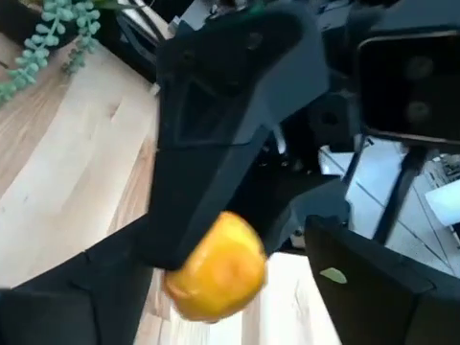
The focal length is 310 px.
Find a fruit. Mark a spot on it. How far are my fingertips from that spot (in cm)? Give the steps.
Where the fingertips would meet: at (233, 226), depth ≈ 10.9 cm
Fruit: at (212, 287), depth ≈ 7.8 cm
Ahead = object depth - fingertip depth = 7.8 - 10.9 = -3.1 cm
Right of the fingertips ≈ -0.8 cm
Down from the fingertips ≈ 1.0 cm
Distance = sqrt(ahead^2 + right^2 + down^2) = sqrt((-3.1)^2 + (-0.8)^2 + 1.0^2) = 3.4 cm
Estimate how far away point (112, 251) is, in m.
0.075
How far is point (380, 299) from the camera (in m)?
0.068
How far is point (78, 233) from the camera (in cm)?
26.4
